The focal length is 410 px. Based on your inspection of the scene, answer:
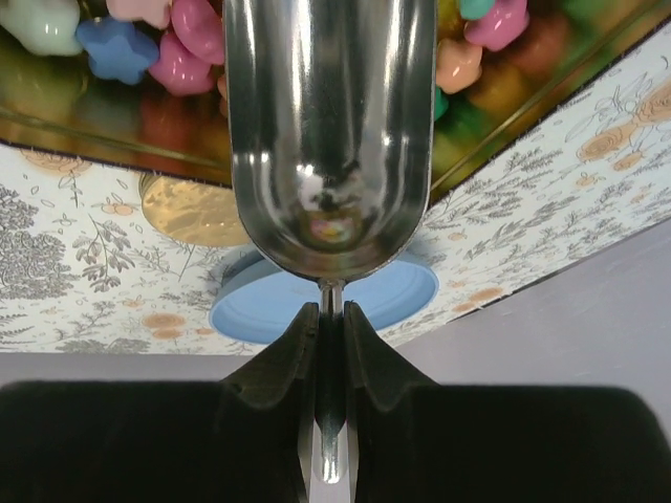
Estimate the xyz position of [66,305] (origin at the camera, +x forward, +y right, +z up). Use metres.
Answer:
(0.339, -0.224, -0.041)

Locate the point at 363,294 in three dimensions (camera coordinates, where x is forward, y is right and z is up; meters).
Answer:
(0.404, 0.027, -0.038)

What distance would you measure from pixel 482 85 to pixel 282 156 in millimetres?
90

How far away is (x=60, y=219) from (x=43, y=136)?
135mm

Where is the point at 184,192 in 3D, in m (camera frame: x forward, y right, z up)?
(0.217, -0.080, 0.034)

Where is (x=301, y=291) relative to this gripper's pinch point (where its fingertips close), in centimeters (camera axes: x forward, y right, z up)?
(22.8, -3.0, -1.3)

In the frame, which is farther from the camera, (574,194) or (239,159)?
(574,194)

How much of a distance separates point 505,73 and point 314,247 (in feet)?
0.338

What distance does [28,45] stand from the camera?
0.434 feet

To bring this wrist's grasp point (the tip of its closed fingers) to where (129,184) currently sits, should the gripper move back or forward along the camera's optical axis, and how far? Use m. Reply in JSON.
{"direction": "forward", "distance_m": 0.072}

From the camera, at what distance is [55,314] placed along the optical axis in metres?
0.352

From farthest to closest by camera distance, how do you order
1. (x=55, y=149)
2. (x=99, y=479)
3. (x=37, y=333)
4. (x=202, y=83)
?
(x=37, y=333), (x=202, y=83), (x=55, y=149), (x=99, y=479)

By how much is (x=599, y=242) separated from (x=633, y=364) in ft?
0.434

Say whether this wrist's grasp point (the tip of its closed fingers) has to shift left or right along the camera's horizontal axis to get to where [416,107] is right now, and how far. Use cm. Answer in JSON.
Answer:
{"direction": "right", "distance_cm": 2.8}

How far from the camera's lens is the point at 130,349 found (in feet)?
1.515

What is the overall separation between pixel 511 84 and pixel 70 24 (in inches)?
6.12

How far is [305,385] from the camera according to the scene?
0.076m

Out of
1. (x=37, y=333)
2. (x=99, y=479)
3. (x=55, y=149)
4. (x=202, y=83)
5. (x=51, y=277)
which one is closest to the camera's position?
(x=99, y=479)

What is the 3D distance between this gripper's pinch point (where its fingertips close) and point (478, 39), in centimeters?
11.5

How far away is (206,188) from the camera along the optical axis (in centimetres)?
21.6

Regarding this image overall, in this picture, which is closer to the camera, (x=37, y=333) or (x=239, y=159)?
(x=239, y=159)

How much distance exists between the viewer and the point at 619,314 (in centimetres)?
43.2

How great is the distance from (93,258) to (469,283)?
0.349 metres

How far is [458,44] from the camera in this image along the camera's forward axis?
0.519ft

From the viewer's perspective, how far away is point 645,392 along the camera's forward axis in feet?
1.316

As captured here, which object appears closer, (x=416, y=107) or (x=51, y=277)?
(x=416, y=107)

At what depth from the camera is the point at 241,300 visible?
367mm
